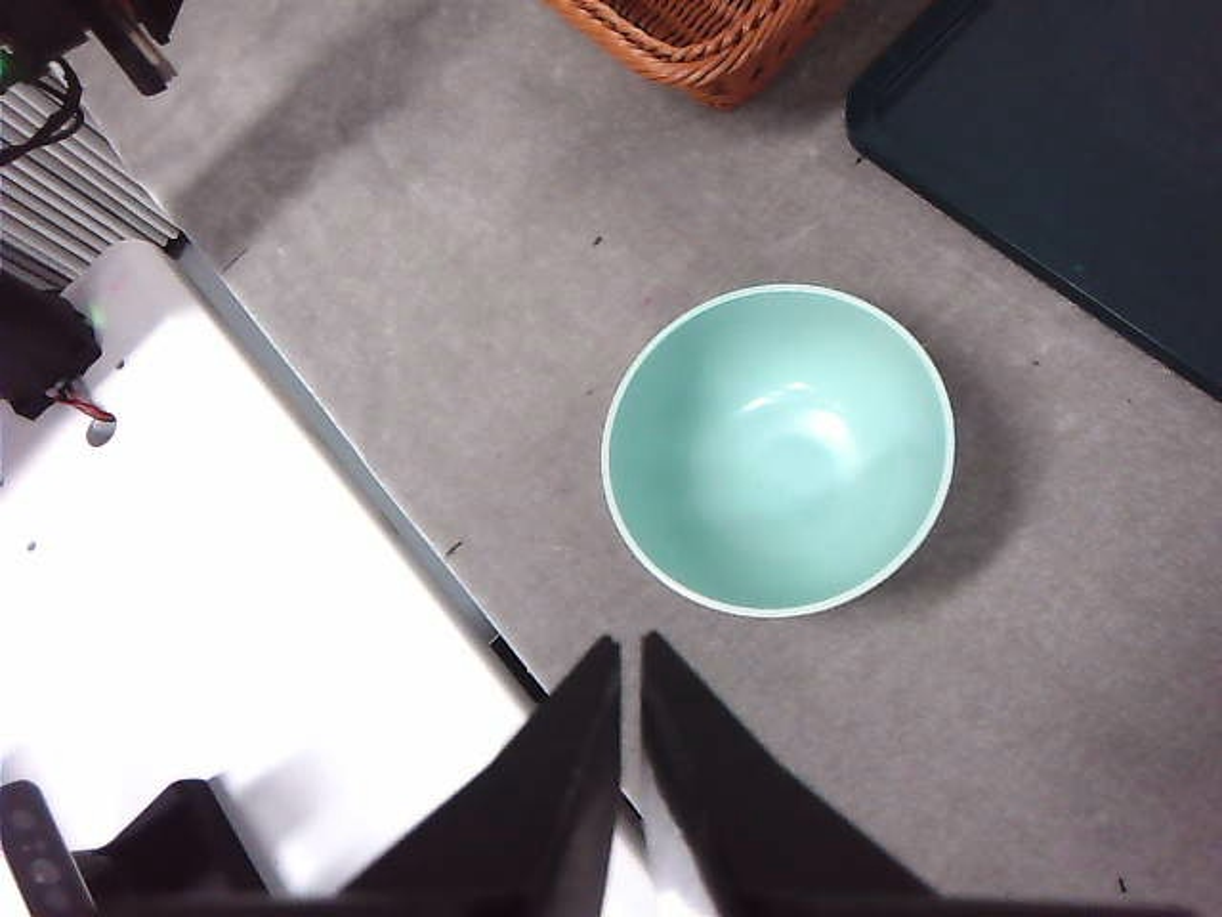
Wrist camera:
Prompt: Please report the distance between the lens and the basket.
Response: Roughly 34.3 cm

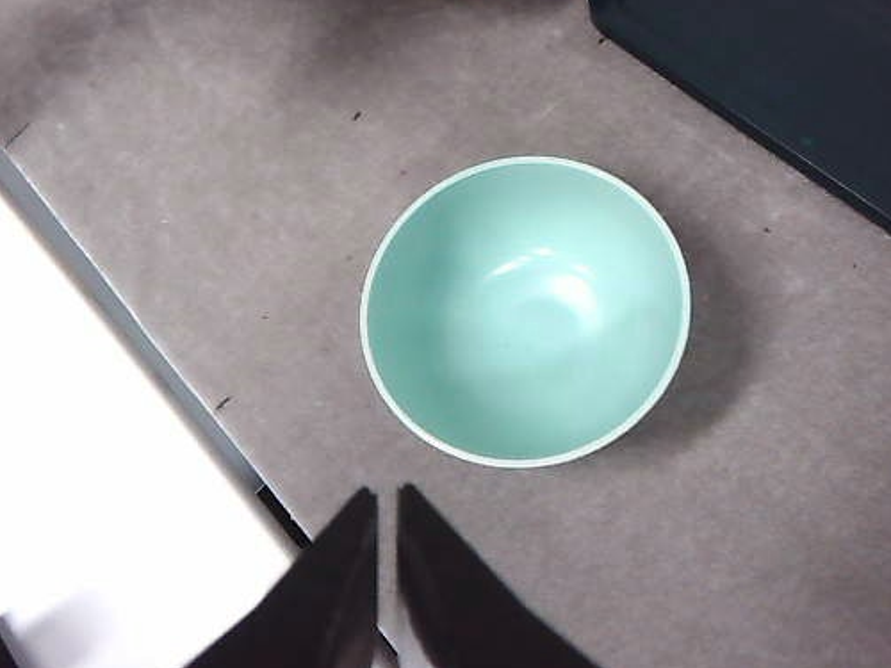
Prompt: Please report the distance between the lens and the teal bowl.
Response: Roughly 34.8 cm

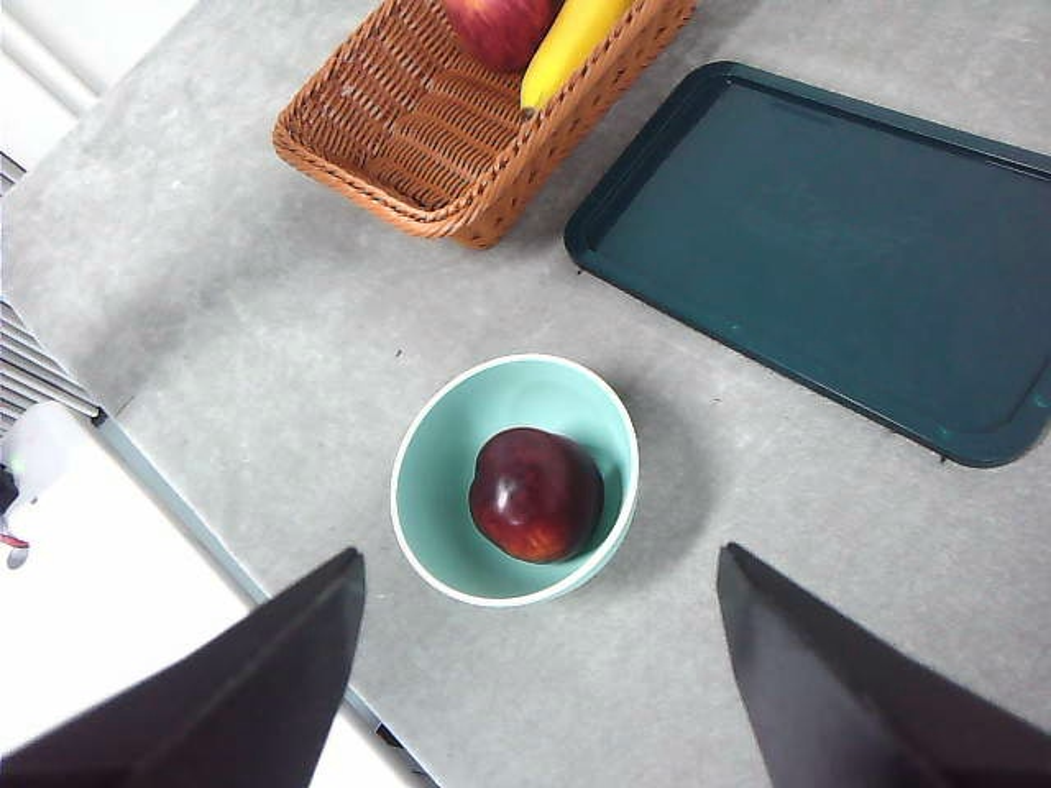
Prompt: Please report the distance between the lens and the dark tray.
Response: Roughly 38.5 cm

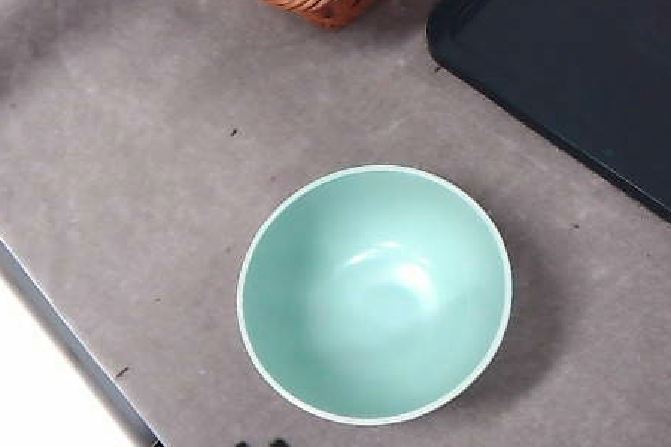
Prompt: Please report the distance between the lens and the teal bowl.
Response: Roughly 34.8 cm

